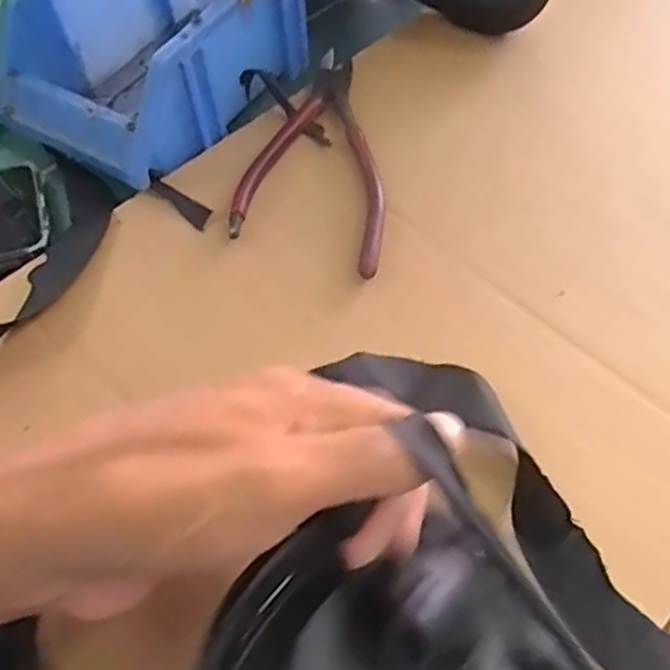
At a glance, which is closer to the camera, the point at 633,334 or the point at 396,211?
the point at 633,334

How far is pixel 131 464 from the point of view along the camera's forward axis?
0.517 feet

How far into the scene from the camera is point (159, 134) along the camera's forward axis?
1.200 ft

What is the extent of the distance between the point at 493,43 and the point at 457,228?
0.17 m

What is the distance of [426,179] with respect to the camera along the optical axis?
0.38 metres

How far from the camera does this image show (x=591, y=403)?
30.2cm

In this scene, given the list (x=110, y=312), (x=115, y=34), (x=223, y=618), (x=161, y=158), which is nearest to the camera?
(x=223, y=618)

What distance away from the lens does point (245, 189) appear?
37.0 centimetres

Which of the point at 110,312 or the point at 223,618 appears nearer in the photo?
the point at 223,618

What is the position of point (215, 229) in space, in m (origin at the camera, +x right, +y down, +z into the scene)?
(-0.063, -0.056, 0.361)

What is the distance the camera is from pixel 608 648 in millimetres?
248

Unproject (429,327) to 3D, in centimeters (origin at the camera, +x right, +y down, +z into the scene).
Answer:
(4.5, -0.4, 32.4)

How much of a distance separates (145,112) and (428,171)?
0.509 ft

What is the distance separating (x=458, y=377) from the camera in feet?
0.99

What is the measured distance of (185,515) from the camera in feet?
0.51

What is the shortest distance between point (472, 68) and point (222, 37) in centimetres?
16.3

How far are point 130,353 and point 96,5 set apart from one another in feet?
0.80

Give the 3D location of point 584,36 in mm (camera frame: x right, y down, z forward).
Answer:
(166, -199, 455)

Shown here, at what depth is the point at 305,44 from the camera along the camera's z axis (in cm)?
44.4

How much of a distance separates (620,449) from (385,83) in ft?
0.85

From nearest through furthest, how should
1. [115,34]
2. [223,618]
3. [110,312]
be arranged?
[223,618], [110,312], [115,34]

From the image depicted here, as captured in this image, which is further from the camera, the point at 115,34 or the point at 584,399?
the point at 115,34
